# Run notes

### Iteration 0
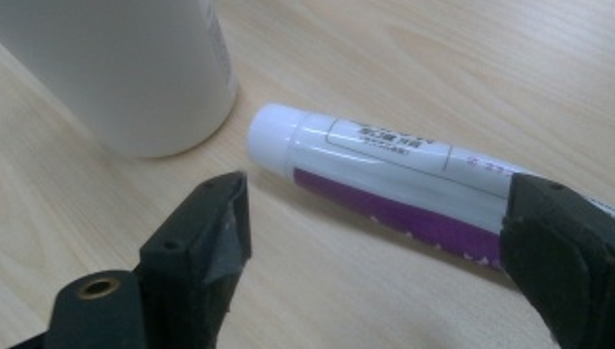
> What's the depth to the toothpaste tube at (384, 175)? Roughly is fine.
The estimated depth of the toothpaste tube at (384, 175) from the camera is 15 cm.
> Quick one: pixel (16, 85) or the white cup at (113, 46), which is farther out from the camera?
Of the white cup at (113, 46) and pixel (16, 85), the one with the larger depth is pixel (16, 85).

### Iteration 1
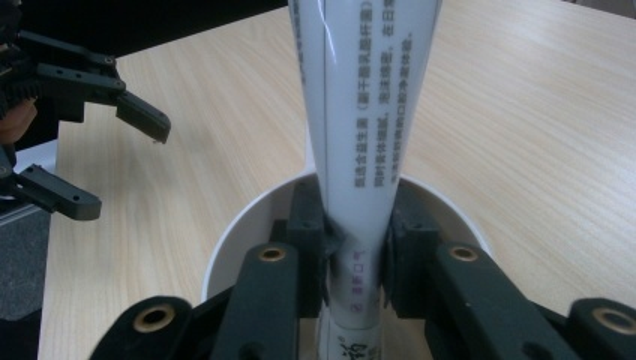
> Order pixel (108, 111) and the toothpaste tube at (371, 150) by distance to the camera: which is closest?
Of the two, pixel (108, 111) and the toothpaste tube at (371, 150), the one nearest the camera is the toothpaste tube at (371, 150).
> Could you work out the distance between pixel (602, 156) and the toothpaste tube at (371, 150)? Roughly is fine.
Taking depth into account, pixel (602, 156) and the toothpaste tube at (371, 150) are 25 cm apart.
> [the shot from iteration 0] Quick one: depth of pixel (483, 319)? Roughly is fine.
Relative to the camera, pixel (483, 319) sits at a depth of 14 cm.
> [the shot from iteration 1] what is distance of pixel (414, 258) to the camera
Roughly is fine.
In camera coordinates, pixel (414, 258) has a depth of 7 cm.
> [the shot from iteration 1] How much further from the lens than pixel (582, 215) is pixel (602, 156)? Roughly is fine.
The depth of pixel (602, 156) minus the depth of pixel (582, 215) comes out to 3 cm.
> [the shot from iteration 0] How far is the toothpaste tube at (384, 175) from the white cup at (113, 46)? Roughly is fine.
The distance from the toothpaste tube at (384, 175) to the white cup at (113, 46) is 10 cm.
